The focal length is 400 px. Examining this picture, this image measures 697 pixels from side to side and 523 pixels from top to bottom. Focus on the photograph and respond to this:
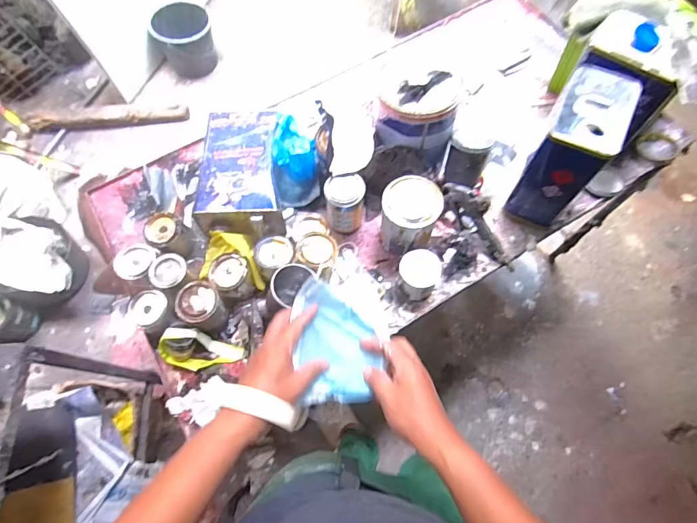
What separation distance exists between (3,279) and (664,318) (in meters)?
2.298

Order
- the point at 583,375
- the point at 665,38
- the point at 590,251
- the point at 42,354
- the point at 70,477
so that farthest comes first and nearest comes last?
the point at 590,251
the point at 583,375
the point at 70,477
the point at 42,354
the point at 665,38

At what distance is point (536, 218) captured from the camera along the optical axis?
0.818m

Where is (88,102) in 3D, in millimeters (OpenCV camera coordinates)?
(-1231, -754, 1873)

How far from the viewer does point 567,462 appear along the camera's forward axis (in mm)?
1333

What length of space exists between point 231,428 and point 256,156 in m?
0.518

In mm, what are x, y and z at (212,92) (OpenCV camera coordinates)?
(-652, -814, 1908)

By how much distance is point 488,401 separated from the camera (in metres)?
1.388

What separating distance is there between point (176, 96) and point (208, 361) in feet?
5.270

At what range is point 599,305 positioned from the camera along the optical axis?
58.82 inches

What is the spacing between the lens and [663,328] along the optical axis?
1482 millimetres

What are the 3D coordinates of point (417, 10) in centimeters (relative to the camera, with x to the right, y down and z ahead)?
(38.9, -142.0, 224.6)

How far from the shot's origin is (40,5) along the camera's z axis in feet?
5.778

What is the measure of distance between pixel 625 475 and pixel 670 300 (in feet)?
2.141

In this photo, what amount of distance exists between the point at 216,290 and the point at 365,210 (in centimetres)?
34.6

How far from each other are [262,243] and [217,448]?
42.7 cm

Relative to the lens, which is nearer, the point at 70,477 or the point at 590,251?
the point at 70,477

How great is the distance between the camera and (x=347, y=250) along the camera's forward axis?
824 mm

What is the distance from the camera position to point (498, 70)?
1.010m

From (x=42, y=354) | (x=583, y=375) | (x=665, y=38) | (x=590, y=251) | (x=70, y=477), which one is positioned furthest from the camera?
(x=590, y=251)

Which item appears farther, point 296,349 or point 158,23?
point 158,23

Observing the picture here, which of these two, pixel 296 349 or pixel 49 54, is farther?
pixel 49 54

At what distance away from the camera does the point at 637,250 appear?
1589mm
